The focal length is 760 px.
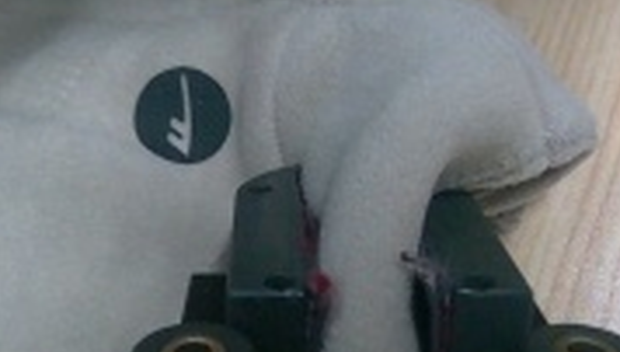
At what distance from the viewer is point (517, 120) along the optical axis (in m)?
0.10

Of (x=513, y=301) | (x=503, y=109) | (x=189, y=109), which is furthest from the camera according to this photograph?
(x=189, y=109)

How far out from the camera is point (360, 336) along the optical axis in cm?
8.0

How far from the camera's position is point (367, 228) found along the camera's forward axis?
0.09 metres

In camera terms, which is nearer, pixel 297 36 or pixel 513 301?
pixel 513 301

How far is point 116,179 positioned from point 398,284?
0.05 meters

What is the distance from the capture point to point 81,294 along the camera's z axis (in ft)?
0.35

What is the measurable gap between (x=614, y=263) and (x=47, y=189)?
86mm

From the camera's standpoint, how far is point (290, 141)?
10.9cm

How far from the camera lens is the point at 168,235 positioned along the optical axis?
0.364ft

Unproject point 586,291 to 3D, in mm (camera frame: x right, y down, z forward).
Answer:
(41, 17, 113)

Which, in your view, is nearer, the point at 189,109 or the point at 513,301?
the point at 513,301

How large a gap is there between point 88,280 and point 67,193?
0.01 meters

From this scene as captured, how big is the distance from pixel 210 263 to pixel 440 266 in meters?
0.04

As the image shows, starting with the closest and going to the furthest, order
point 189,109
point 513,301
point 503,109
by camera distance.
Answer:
point 513,301 < point 503,109 < point 189,109

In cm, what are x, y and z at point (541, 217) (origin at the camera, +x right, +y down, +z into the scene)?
(3.3, 0.6, 11.1)

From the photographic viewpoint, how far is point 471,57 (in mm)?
100

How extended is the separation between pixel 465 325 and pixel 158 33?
8.1 centimetres

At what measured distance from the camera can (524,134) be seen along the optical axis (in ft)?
0.33

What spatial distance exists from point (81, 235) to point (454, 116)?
0.187 ft

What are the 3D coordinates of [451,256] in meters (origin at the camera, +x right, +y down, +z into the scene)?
(0.015, 0.009, 0.081)

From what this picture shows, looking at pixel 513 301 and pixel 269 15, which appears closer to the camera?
pixel 513 301

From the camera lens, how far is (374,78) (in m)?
0.10
